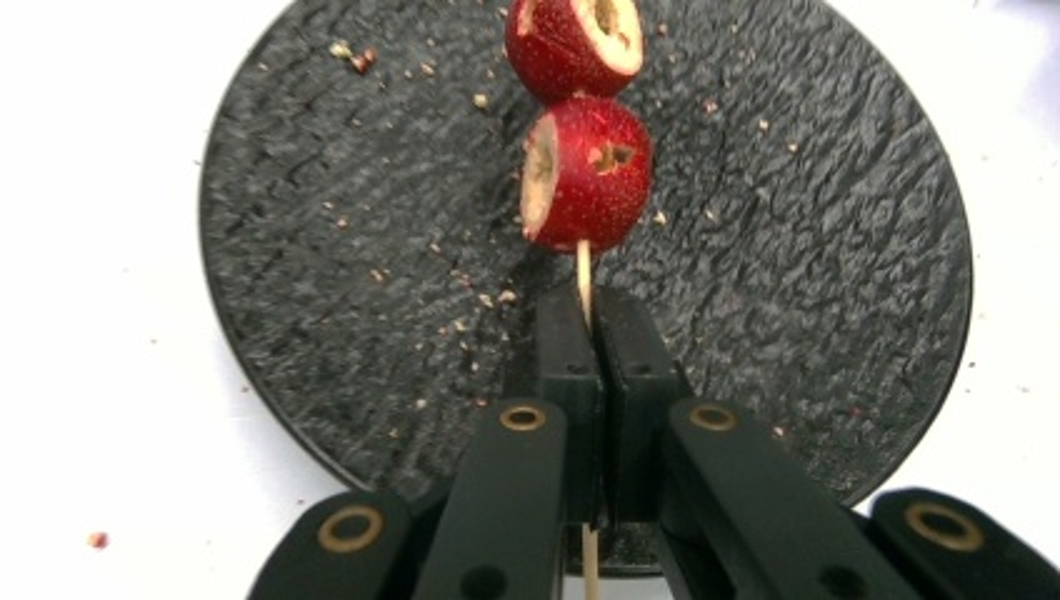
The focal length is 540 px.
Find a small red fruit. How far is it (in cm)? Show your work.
Pixel: (586, 171)
Edge pixels: (581, 238), (593, 98)
Apparent span = sqrt((593 - 581)^2 + (238 - 98)^2) = 141 px
True span: about 2.5 cm
Distance from the camera = focal length * true span / apparent span = 540 * 2.5 / 141 = 9.6 cm
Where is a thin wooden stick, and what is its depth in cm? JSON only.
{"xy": [591, 541], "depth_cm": 8.7}
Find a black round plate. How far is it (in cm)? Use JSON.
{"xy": [793, 258], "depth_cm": 15.6}
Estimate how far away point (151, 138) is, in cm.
16.5
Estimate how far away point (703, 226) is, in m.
0.160
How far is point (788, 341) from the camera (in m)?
0.144
